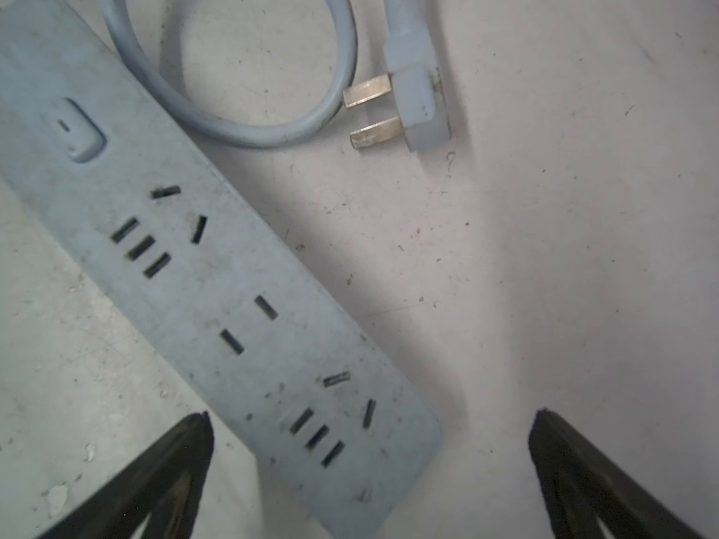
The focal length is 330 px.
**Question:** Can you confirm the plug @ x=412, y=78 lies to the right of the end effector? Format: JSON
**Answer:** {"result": true}

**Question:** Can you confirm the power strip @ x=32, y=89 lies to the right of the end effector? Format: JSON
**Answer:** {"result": false}

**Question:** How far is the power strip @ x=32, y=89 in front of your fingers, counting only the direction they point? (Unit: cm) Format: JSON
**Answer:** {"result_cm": 3.4}

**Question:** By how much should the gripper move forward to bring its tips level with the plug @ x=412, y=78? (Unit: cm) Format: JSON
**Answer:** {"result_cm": 5.2}

